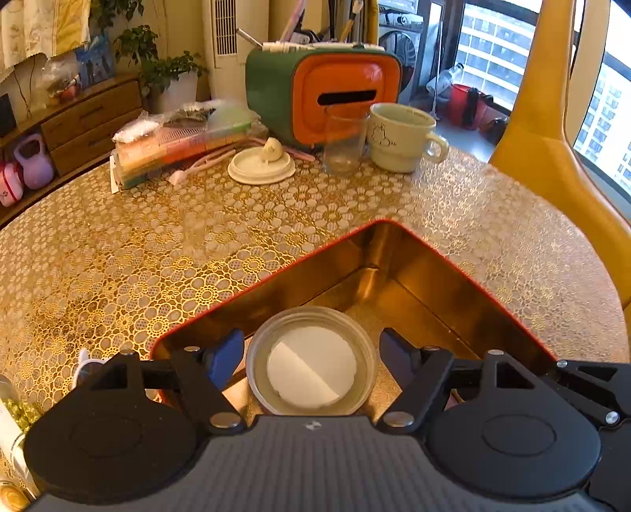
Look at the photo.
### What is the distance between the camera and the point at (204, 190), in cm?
33.0

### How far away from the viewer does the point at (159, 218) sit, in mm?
294

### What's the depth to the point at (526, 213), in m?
0.335

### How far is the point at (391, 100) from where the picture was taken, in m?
0.381

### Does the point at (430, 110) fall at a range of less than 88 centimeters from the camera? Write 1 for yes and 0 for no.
0

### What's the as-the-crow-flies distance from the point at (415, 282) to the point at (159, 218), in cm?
26.7

